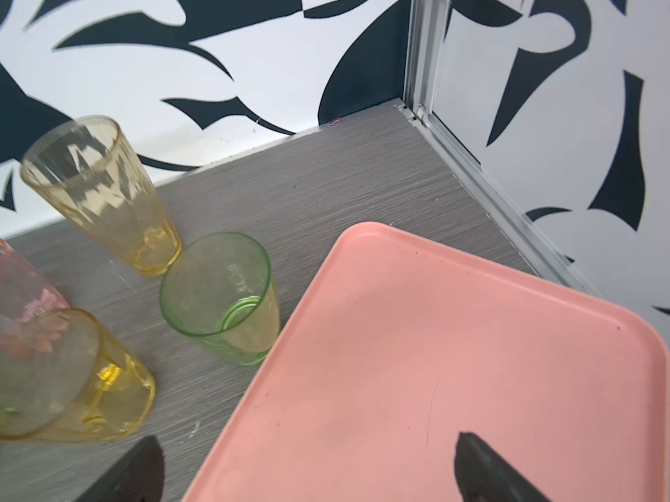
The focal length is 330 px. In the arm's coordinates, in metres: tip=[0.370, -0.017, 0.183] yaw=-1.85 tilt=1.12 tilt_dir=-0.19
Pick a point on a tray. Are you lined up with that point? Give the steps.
Tray: at (419, 370)
Spot straight below the gripper: (354, 490)
Error right in the picture ≈ 0.060 m
Error up in the picture ≈ 0.075 m
Picture right, in the arm's axes = (cos(yaw), sin(yaw)) = (cos(-1.85), sin(-1.85)) = (-0.276, -0.961)
Picture up, in the arm's axes = (-sin(yaw), cos(yaw)) = (0.961, -0.276)
Move = error right × picture right + error up × picture up = 0.060 × (-0.276, -0.961) + 0.075 × (0.961, -0.276) = (0.056, -0.078) m
New position = tip + move = (0.370, -0.017) + (0.056, -0.078) = (0.426, -0.095) m
Length of the move = √(0.056² + (-0.078)²) = 0.096 m
Lined up (within 0.02 m)? 0.096 ≥ 0.02, so no
